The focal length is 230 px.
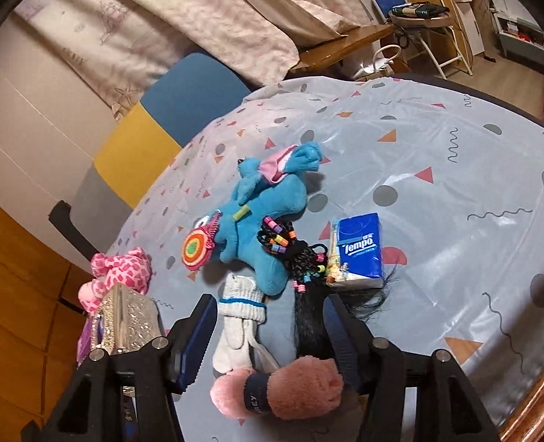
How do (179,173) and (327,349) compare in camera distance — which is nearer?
(327,349)

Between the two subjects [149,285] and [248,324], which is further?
[149,285]

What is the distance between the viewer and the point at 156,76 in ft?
2.715

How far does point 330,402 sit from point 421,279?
0.128m

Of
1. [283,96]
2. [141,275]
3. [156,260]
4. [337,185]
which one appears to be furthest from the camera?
[283,96]

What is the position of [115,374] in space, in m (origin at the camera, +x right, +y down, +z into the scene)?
(-0.057, 0.054, 0.053)

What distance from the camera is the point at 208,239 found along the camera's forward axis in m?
0.279

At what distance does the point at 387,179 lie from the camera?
25.2cm

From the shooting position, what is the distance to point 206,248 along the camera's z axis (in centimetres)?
27.4

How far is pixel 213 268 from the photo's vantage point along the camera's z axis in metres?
0.348

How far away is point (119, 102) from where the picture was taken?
848mm

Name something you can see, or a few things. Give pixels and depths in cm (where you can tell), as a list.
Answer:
- dark band (257, 393)
- blue Tempo tissue pack (358, 253): 19.3 cm
- glittery silver box (127, 323): 25.6 cm
- black beaded hairpiece (301, 271): 21.5 cm
- blue plush toy (250, 230): 28.3 cm
- pink spotted plush (119, 271): 38.5 cm

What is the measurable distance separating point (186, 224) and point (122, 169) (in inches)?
25.00

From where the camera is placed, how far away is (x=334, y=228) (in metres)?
0.231

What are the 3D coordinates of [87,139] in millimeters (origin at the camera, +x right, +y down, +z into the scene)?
(-1012, -473, 884)

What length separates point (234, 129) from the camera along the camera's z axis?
0.534 metres

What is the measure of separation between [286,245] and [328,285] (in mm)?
56

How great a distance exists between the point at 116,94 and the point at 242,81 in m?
0.645
